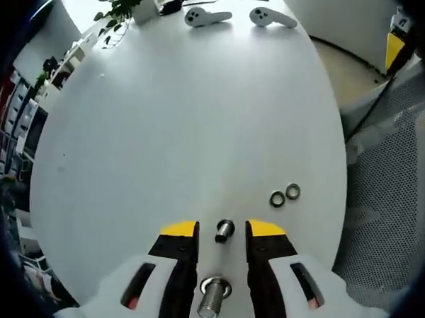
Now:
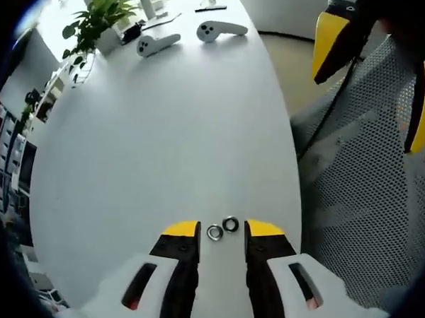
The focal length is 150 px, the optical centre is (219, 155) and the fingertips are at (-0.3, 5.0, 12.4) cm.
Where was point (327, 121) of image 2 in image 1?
[370, 116]
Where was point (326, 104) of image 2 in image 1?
[372, 100]
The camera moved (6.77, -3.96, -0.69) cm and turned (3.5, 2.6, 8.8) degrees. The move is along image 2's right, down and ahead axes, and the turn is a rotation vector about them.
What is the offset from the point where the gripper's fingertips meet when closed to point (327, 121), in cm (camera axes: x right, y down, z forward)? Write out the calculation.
Same point in image 1: (370, 116)
Lens distortion: too large to triangulate
Depth ~ 14.4 cm
Right of the camera ~ 13.1 cm
Down from the camera ~ -4.0 cm
From the fingertips = (right, down, depth) - fingertips = (13.1, -4.0, 14.4) - (-0.3, 5.0, 12.4) = (13.4, -9.0, 2.0) cm
Between the fingers? no
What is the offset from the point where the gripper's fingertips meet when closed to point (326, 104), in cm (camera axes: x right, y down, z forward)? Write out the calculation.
Same point in image 1: (372, 100)
Lens distortion: too large to triangulate
Depth ~ 13.8 cm
Right of the camera ~ 12.8 cm
Down from the camera ~ -6.1 cm
From the fingertips = (right, down, depth) - fingertips = (12.8, -6.1, 13.8) - (-0.3, 5.0, 12.4) = (13.1, -11.1, 1.4) cm
Between the fingers? no
